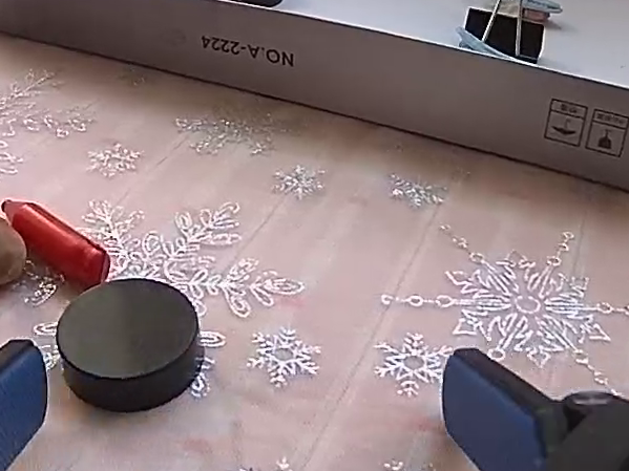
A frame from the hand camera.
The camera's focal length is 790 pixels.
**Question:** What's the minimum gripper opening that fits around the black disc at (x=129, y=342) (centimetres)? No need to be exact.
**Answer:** Looks like 3 centimetres.

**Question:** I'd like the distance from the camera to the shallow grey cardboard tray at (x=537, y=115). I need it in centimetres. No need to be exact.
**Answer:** 24 centimetres, roughly.

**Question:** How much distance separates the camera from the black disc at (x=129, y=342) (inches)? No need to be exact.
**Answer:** 7 inches.

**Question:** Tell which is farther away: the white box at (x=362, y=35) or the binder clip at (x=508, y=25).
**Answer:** The binder clip is farther.

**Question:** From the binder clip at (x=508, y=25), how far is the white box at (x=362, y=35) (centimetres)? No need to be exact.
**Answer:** I'd say 9 centimetres.

